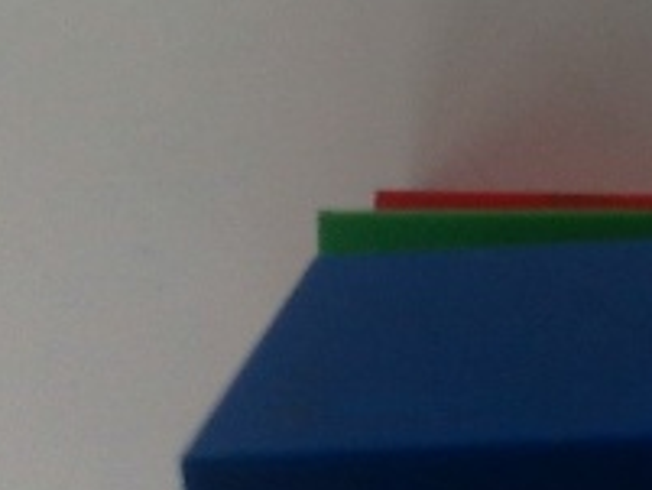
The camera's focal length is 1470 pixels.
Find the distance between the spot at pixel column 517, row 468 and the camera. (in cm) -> 9.4 cm
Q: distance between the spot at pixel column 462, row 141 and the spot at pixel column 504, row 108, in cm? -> 0.9 cm
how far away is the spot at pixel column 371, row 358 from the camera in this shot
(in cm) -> 11.9 cm
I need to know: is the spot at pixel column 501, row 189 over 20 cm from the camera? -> yes
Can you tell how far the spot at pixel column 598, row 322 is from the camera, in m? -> 0.125 m
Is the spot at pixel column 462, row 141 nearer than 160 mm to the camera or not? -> no
